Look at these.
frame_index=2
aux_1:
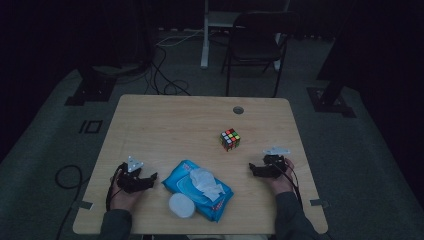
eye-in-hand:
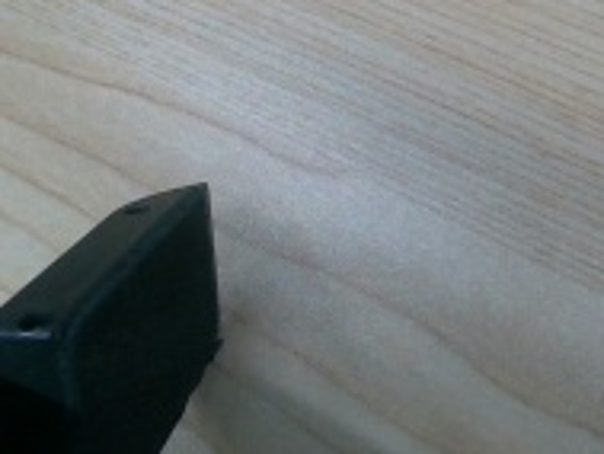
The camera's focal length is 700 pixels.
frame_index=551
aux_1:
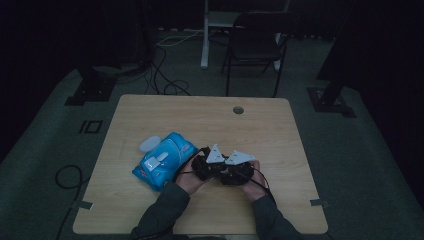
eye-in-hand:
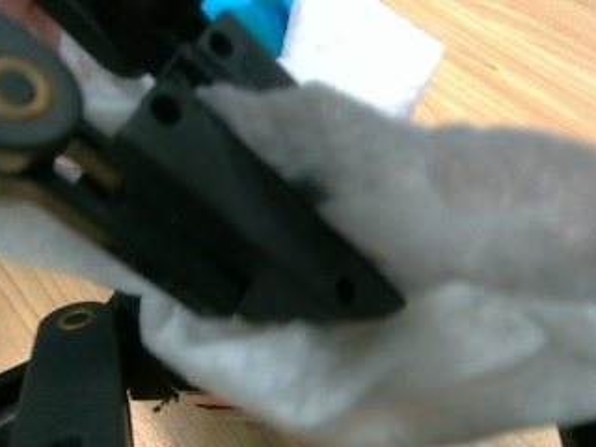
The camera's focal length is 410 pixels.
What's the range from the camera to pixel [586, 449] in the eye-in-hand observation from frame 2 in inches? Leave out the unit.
3.5

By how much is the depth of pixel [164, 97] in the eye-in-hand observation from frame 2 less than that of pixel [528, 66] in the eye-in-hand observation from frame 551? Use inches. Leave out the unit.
5.2

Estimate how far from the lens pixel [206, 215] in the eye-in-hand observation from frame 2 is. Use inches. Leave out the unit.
3.4

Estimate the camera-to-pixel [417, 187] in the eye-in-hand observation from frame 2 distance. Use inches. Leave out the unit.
4.3

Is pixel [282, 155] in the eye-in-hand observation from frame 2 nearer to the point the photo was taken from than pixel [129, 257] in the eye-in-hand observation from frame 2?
Nope.

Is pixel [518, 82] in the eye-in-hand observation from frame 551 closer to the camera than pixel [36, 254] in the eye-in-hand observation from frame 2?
Nope.

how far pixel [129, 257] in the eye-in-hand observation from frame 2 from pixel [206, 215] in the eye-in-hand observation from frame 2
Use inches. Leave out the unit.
0.7

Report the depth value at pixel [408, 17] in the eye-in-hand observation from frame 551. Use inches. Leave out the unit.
10.9

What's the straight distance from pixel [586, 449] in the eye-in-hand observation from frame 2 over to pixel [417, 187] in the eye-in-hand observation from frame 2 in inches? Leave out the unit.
1.8

